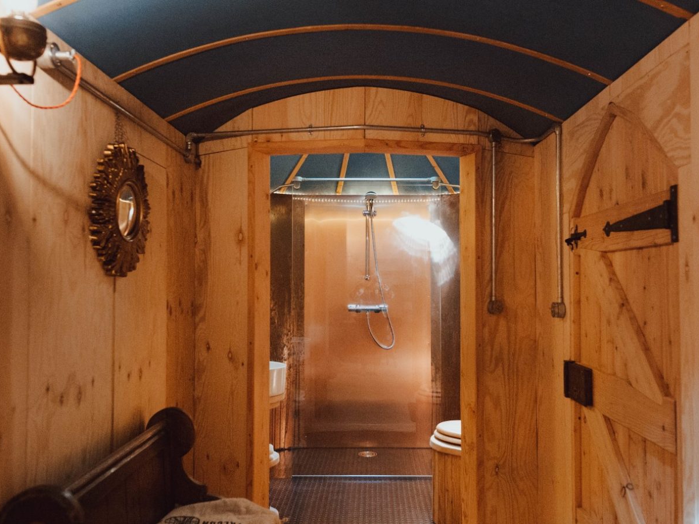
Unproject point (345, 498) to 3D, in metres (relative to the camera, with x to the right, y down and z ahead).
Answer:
(-0.02, 1.64, 3.78)

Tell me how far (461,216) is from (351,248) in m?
2.31

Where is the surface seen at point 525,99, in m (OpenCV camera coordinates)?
(0.80, -0.73, 2.43)

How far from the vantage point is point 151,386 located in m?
2.34

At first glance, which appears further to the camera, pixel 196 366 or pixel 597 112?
pixel 196 366

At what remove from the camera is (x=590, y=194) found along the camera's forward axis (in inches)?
88.1

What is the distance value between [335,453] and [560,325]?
2923 millimetres

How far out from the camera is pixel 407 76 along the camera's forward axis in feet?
8.31

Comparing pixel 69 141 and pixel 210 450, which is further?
pixel 210 450

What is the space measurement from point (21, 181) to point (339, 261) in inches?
145

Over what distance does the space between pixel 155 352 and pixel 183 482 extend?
551 millimetres

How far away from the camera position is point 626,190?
192 cm

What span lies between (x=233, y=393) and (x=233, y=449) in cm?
27

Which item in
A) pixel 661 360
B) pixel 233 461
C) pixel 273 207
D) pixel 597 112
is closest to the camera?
pixel 661 360

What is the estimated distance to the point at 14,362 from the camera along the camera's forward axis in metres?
1.46

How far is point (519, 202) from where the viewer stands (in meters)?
2.77

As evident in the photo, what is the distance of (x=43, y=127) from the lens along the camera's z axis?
1.61 metres

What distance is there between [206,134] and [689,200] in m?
2.18

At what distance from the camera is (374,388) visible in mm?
5069

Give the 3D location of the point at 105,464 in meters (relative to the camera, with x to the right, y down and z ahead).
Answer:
(-0.75, 0.62, 1.70)

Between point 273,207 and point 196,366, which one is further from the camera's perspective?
point 273,207

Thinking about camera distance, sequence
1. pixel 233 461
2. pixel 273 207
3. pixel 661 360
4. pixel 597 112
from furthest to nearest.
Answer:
1. pixel 273 207
2. pixel 233 461
3. pixel 597 112
4. pixel 661 360

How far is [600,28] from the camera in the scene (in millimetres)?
1705
